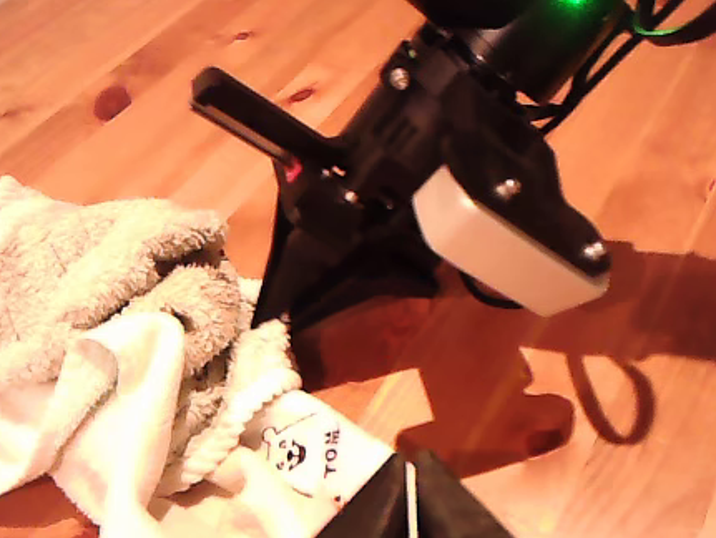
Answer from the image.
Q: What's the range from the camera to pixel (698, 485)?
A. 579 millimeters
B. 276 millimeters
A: B
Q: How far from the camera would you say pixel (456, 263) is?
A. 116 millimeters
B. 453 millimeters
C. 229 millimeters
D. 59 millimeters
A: C
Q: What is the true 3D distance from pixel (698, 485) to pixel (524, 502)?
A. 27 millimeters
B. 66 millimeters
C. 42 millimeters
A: B
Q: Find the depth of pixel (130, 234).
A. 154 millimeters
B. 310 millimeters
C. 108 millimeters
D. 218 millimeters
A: B
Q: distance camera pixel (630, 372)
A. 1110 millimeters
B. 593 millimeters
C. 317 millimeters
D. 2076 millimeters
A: C
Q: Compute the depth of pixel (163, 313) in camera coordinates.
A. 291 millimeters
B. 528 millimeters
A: A
